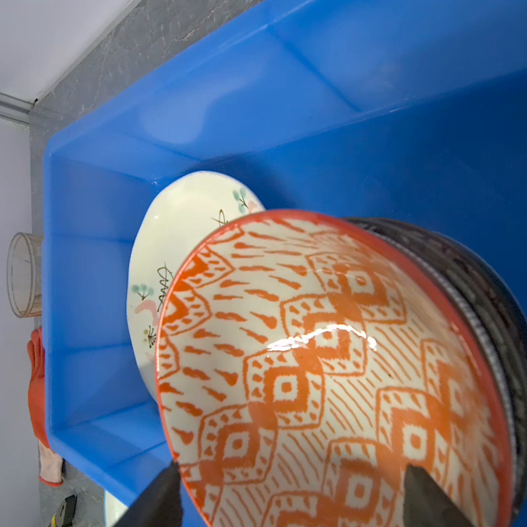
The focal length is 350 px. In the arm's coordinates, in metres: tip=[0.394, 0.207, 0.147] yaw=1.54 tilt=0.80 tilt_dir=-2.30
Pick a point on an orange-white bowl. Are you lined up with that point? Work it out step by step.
Orange-white bowl: pixel (327, 365)
Spot straight below the gripper: (373, 426)
Gap right in the image ≈ -0.020 m
Gap up in the image ≈ 0.020 m
Image right, in the arm's axes = (cos(yaw), sin(yaw)) = (cos(1.54), sin(1.54)) = (0.031, 1.000)
Image up, in the arm's axes = (-sin(yaw), cos(yaw)) = (-1.000, 0.031)
Move = gap right · image right + gap up · image up = -0.020 · (0.031, 1.000) + 0.020 · (-1.000, 0.031) = (-0.021, -0.019) m
Target = tip + move = (0.394, 0.207) + (-0.021, -0.019) = (0.373, 0.188) m
Length of the move = √((-0.021)² + (-0.019)²) = 0.028 m
Lined up (within 0.02 m)? 0.028 ≥ 0.02, so no
